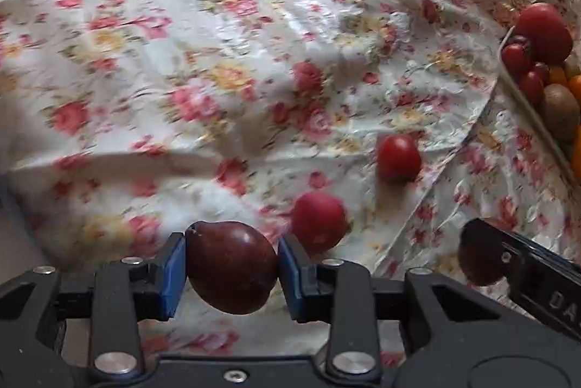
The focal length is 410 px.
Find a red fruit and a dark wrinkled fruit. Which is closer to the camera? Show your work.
Red fruit: at (318, 217), depth ≈ 22.3 cm
Dark wrinkled fruit: at (231, 259), depth ≈ 13.0 cm
Comparison: 13.0 < 22.3
Closer to the camera: dark wrinkled fruit
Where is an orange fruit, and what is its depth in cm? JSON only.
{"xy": [580, 85], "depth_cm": 31.9}
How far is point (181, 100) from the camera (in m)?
0.242
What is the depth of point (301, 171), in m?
0.263
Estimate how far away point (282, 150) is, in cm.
26.8
